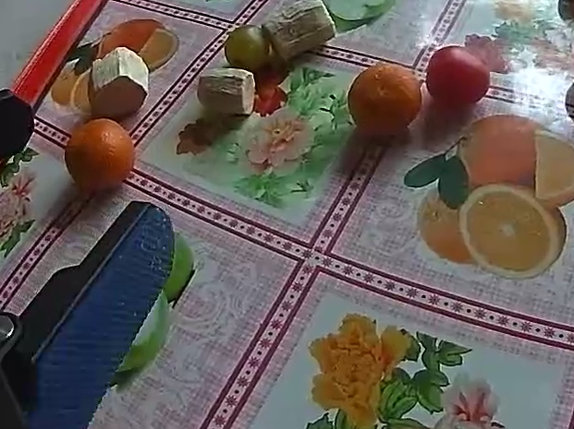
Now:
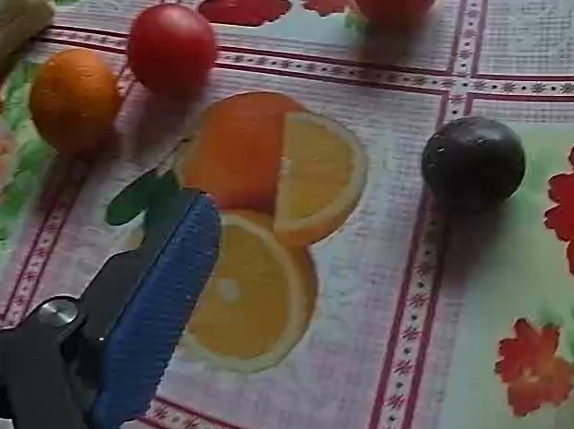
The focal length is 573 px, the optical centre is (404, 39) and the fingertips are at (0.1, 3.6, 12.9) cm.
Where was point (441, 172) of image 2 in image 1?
out of view
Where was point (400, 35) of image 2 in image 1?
out of view
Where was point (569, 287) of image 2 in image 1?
out of view
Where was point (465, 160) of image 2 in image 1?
out of view
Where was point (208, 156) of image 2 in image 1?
[484, 150]
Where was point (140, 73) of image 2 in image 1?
[433, 90]
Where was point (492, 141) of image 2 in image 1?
out of view
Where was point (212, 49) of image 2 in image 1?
[486, 82]
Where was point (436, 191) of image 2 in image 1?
out of view
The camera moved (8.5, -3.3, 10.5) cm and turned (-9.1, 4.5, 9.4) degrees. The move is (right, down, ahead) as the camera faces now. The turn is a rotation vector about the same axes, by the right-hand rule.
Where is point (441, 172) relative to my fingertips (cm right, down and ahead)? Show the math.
Same point in image 1: out of view, so can't triangulate
Depth: about 14.8 cm
Right of the camera = (x - centre x) * depth / focal length = (441 - 404) * 14.8 / 573 = 1.0 cm
Down from the camera = (y - centre y) * depth / focal length = (172 - 39) * 14.8 / 573 = 3.4 cm
From the fingertips = (right, down, depth) - fingertips = (1.0, 3.4, 14.8) - (0.1, 3.6, 12.9) = (0.9, -0.2, 1.9) cm
Between the fingers? no
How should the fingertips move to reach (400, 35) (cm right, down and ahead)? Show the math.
Same point in image 1: out of view, so can't triangulate
Depth: about 20.3 cm
Right of the camera = (x - centre x) * depth / focal length = (400 - 404) * 20.3 / 573 = -0.1 cm
Down from the camera = (y - centre y) * depth / focal length = (35 - 39) * 20.3 / 573 = -0.1 cm
From the fingertips = (right, down, depth) - fingertips = (-0.1, -0.1, 20.3) - (0.1, 3.6, 12.9) = (-0.2, -3.7, 7.4) cm
Between the fingers? no
